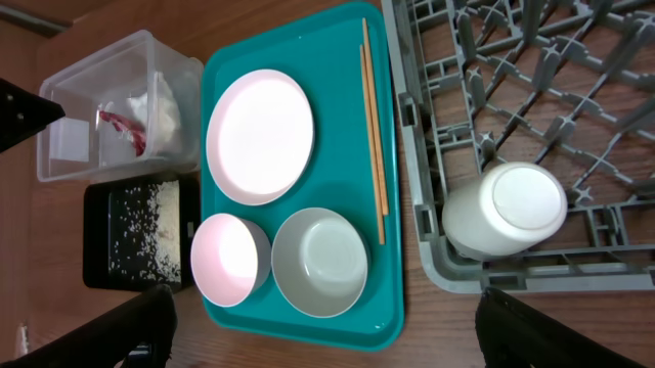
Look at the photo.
[request] Determine which object is narrower in real life: the pink plate at x=260, y=132 or the white cup at x=504, y=213.
[reply] the white cup
[request] The white cup at x=504, y=213 is the destination. Which way should the pink plate at x=260, y=132 be pushed: left or right?
[reply] right
[request] The pink plate at x=260, y=132 stays put while the white cup at x=504, y=213 is moved to it. Is that move closer to the camera or farther from the camera?
[reply] farther
[request] Assuming the pink plate at x=260, y=132 stays put, should the white cup at x=504, y=213 be carried down or up in the picture to reach it?
[reply] up
